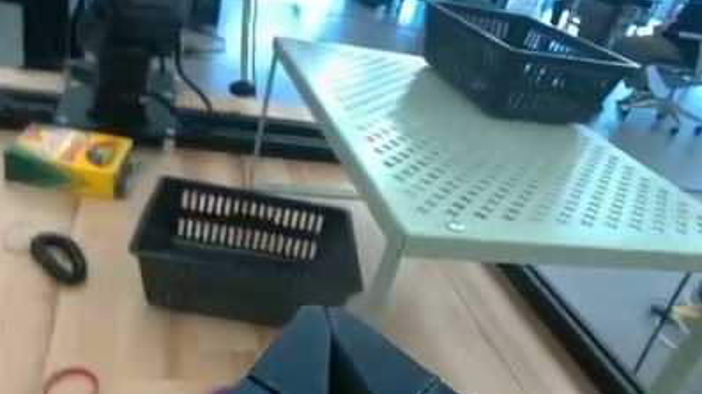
> How far does the camera sit from pixel column 455, row 327?
(A) 0.06 m
(B) 0.46 m
(C) 0.12 m
(D) 0.23 m
B
> From the camera's point of view, which is nearer: pixel column 349, row 386 or pixel column 103, row 378?
(A) pixel column 103, row 378
(B) pixel column 349, row 386
B
> Check the photo: how much farther is pixel column 663, row 89 than pixel column 354, row 99?
(A) 4.06 m
(B) 2.76 m
A
> At what distance from the camera does pixel column 503, row 149 appear?
(A) 0.22 m
(B) 0.39 m
B
> What's the z-distance of pixel column 481, row 82 from the camera?
(A) 0.21 m
(B) 0.46 m
B
